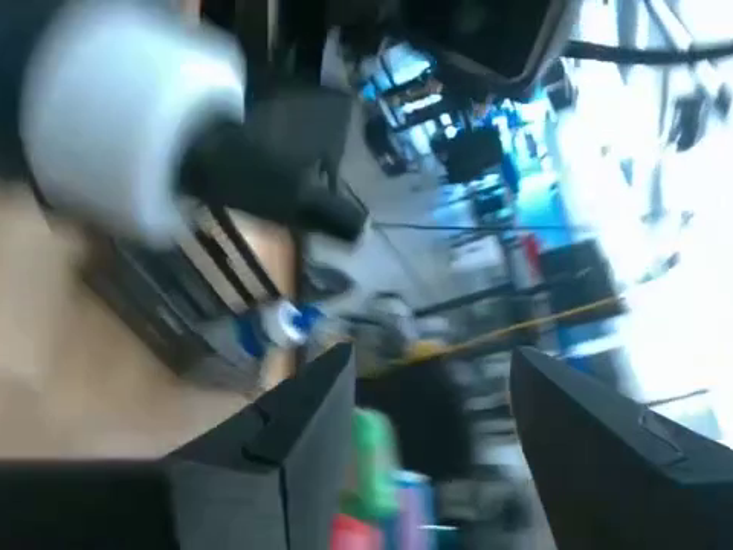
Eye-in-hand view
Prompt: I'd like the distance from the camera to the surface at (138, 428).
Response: Depth: 13.1 inches.

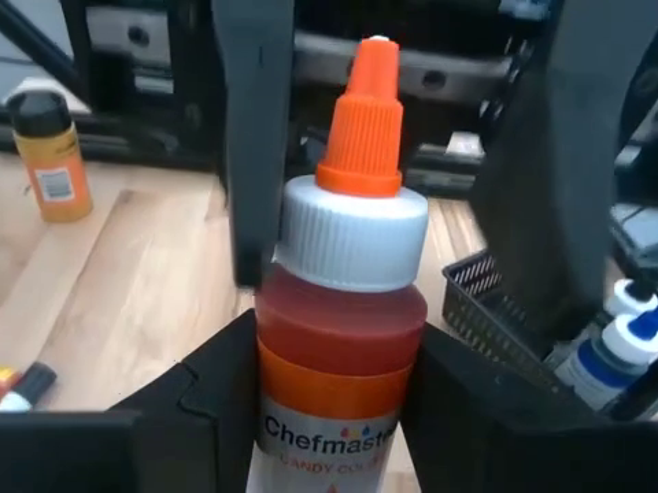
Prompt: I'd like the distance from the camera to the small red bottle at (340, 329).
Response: Depth: 2.9 inches.

